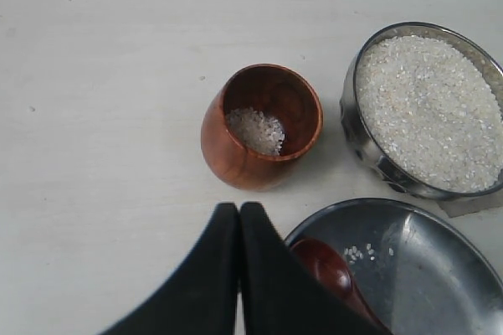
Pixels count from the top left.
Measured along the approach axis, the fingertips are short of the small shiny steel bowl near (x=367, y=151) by 158 mm.
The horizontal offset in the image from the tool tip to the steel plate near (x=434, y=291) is 145 mm right.
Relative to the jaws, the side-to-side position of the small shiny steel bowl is 90 mm right.
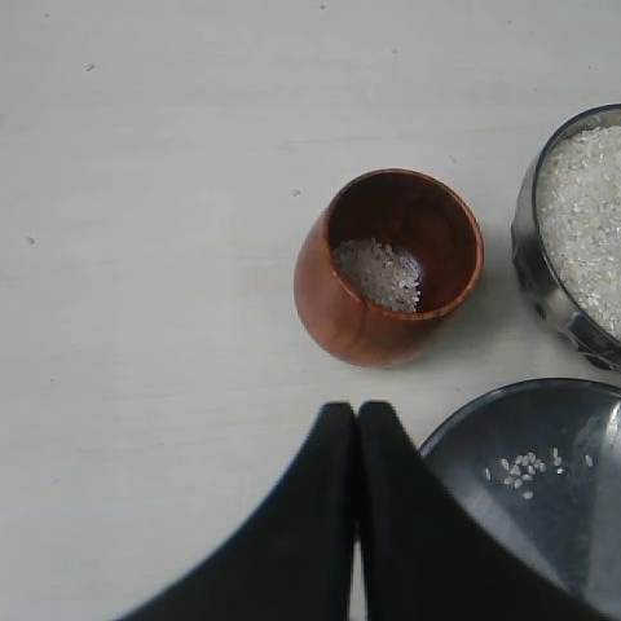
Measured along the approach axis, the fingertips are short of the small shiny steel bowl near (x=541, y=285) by 164 mm.
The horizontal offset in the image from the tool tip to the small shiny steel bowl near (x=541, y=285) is 84 mm right.
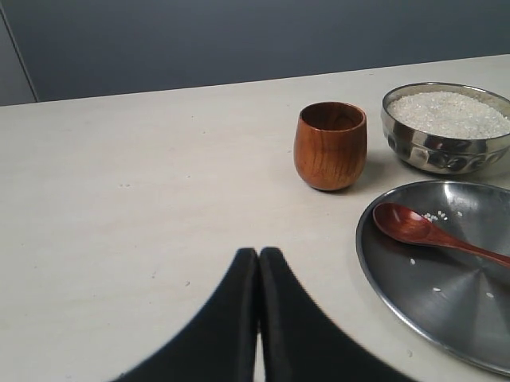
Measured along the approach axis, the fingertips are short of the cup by 255 mm.
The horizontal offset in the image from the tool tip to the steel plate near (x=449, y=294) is 148 mm right.
